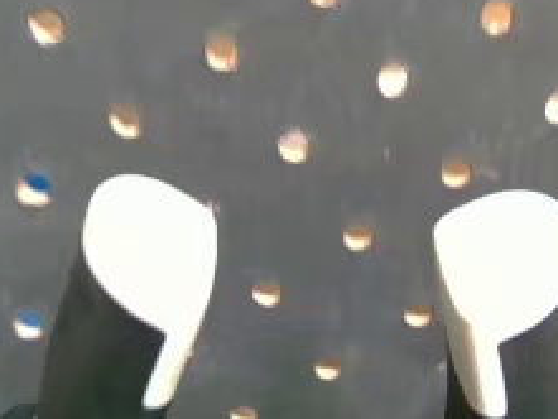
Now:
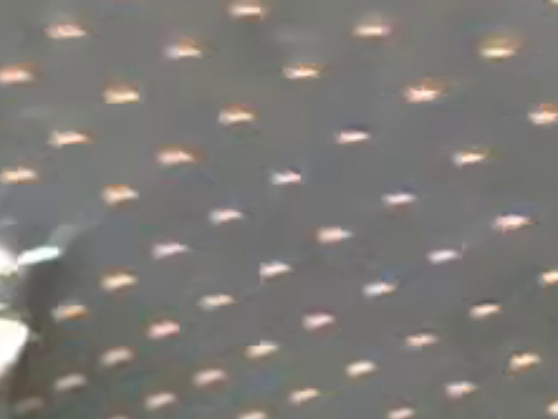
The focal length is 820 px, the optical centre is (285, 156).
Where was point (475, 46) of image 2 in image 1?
out of view
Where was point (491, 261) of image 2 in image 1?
[43, 247]
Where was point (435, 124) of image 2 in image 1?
out of view
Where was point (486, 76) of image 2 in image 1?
out of view
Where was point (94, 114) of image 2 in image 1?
out of view
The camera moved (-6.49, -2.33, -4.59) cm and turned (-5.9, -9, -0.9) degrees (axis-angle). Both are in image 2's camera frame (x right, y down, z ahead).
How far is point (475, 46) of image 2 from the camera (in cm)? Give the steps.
In image 1: out of view, so can't triangulate
Estimated depth ≈ 16.0 cm
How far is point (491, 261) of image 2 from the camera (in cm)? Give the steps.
In image 1: (43, 247)
Lens distortion: small
Without the rotation = (43, 247) rotated by (5.9, 9, 0.9) degrees = (178, 158)
Parallax in x = 178 - 491 = -313 px
Pixels from centre = 178 - 285 = -107 px
Depth = (focal length × move right - pixels from centre × move ahead) / parallax = (820 × (-6.49) - (-107) × (-4.59)) / (-313) = (-5321.8 - 491.13) / (-313) = -5812.93 / (-313) = 18.6 cm
